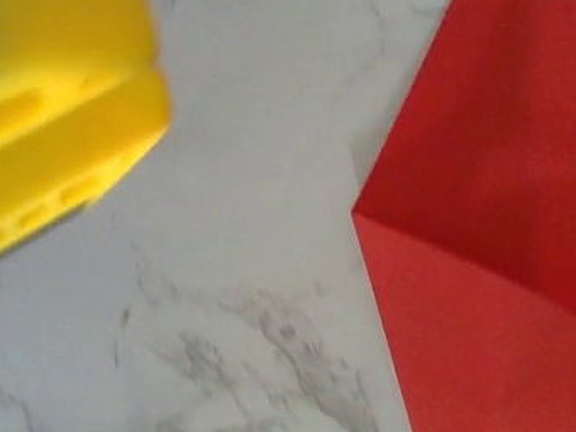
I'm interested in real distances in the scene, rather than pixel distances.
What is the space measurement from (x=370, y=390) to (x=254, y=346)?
0.045 meters

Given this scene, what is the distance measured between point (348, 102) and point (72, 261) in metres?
0.142

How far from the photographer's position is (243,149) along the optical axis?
0.776 ft

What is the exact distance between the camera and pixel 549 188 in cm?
16.3

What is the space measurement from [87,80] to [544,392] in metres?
0.115

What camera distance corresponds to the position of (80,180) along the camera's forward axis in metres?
0.154

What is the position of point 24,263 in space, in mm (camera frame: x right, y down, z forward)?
(-117, 21, 308)

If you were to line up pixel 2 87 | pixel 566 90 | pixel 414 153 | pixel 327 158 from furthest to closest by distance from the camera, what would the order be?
1. pixel 327 158
2. pixel 414 153
3. pixel 566 90
4. pixel 2 87

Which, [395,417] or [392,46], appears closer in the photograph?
[395,417]

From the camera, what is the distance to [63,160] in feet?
0.497

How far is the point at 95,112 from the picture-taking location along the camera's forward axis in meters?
0.154

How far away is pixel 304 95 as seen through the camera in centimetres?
22.5

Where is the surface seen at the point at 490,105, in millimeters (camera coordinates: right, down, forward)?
(56, -30, 179)

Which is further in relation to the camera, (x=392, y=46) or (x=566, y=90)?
(x=392, y=46)

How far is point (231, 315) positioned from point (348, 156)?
65mm

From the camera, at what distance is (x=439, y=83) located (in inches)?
7.54

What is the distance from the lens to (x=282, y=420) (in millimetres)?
197

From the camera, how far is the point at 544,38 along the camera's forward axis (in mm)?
174

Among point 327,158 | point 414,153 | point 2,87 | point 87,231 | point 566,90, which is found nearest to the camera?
point 2,87

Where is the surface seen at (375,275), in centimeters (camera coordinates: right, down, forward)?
(2.5, 1.7, 18.8)

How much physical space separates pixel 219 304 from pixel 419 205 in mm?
79

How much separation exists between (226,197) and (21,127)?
12.3cm

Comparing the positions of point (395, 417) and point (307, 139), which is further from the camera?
point (307, 139)
